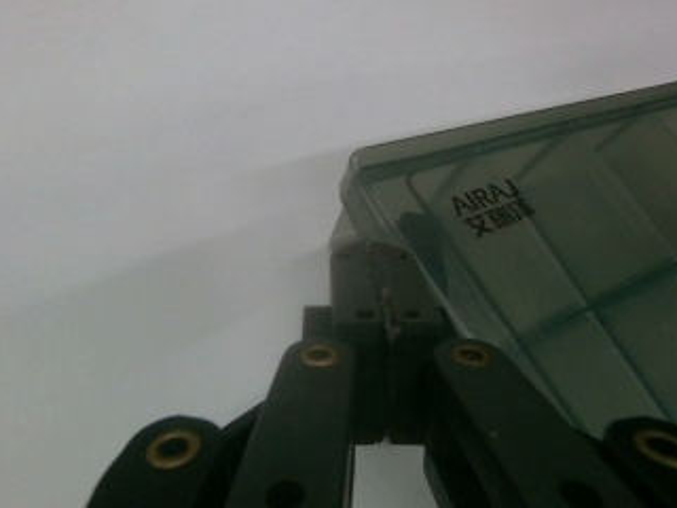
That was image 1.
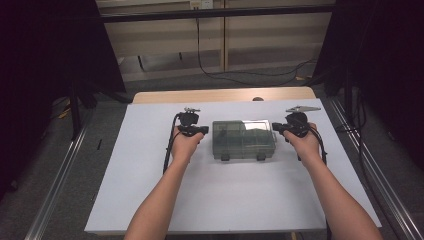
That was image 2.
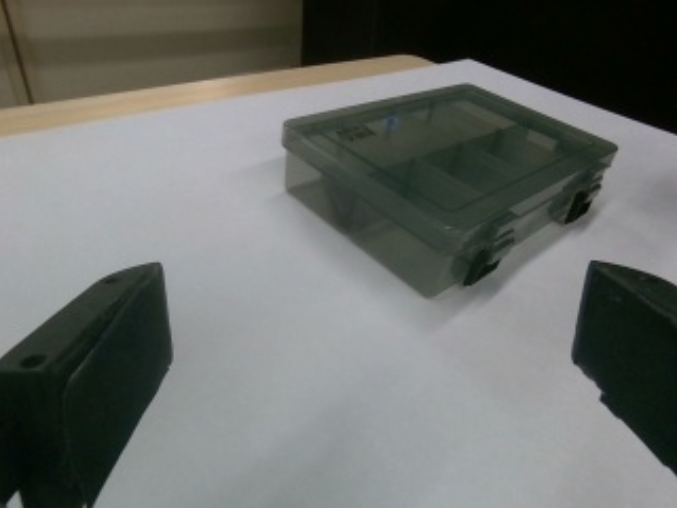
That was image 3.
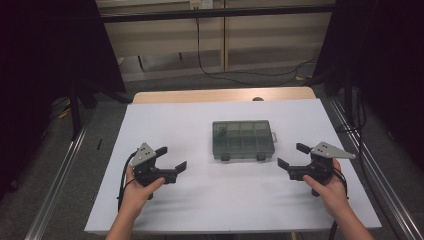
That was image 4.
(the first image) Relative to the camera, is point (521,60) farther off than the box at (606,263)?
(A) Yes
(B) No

A

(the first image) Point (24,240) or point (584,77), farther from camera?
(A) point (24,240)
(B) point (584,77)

B

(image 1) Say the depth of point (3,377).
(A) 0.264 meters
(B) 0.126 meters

B

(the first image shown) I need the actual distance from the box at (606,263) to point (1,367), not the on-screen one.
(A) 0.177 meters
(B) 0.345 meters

A

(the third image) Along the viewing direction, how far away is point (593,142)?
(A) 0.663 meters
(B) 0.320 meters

B

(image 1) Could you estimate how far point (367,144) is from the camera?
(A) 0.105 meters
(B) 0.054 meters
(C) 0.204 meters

C

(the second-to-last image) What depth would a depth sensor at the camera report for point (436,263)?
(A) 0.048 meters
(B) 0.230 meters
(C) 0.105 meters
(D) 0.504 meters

B

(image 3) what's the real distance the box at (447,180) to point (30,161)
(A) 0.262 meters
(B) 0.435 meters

A

